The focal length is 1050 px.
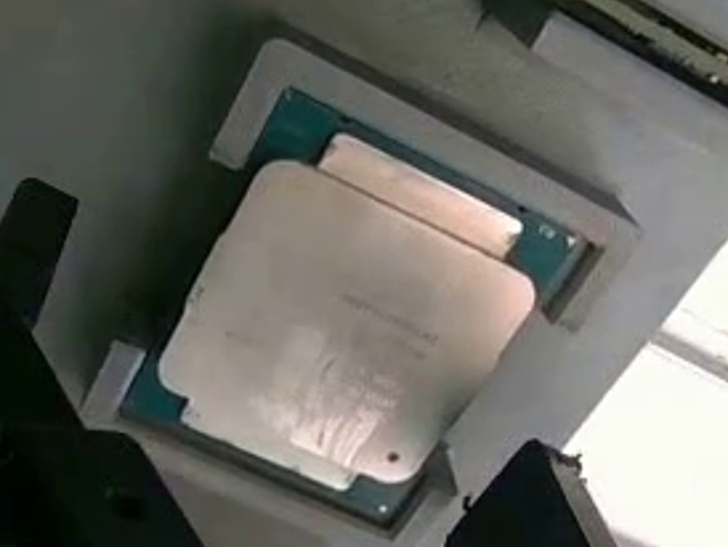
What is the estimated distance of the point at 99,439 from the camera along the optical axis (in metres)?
0.090

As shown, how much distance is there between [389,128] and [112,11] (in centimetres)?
4.0

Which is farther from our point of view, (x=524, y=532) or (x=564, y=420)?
(x=564, y=420)

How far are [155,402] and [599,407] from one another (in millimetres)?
75

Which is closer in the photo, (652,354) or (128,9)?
(128,9)

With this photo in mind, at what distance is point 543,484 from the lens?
0.143 metres

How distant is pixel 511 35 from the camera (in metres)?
0.149

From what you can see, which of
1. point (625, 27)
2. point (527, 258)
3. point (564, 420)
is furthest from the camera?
point (564, 420)

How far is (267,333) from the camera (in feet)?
0.481

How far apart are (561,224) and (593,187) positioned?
11 millimetres

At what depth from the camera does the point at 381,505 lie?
0.165 metres

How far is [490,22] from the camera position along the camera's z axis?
148 mm

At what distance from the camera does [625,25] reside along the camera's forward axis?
0.413ft

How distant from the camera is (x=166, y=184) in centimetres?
15.2

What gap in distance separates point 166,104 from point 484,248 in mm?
48

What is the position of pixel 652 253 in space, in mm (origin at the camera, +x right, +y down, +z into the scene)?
(42, -2, 163)

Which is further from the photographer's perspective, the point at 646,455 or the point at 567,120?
the point at 646,455

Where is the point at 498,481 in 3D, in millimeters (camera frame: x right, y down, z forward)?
(19, 30, 151)

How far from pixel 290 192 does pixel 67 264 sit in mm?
39

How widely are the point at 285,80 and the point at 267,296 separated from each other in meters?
0.029

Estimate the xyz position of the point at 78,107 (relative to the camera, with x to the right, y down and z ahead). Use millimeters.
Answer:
(-40, -23, 147)

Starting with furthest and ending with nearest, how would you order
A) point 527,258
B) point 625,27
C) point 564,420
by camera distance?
point 564,420, point 527,258, point 625,27

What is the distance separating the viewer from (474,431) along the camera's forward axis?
0.172 m
